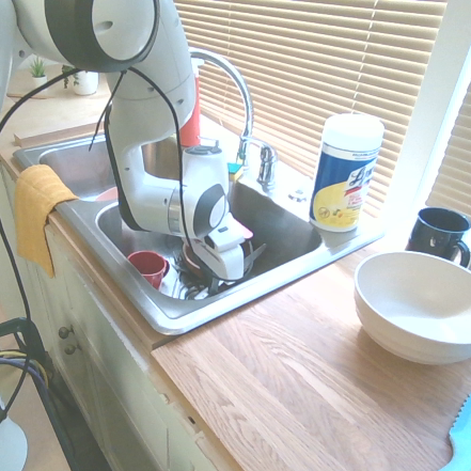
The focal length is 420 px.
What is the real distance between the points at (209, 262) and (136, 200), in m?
0.223
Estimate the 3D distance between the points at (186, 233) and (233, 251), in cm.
13.3
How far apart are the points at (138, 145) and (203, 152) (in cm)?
11.5
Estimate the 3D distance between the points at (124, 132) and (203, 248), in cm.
34.7
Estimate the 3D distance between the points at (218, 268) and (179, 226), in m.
0.174
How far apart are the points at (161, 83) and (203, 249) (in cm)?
41.6
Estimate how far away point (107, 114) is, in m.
0.590
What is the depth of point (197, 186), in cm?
70.2
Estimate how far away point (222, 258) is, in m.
0.793
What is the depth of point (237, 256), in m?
0.802
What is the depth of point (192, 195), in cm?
69.0
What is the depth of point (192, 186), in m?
0.701
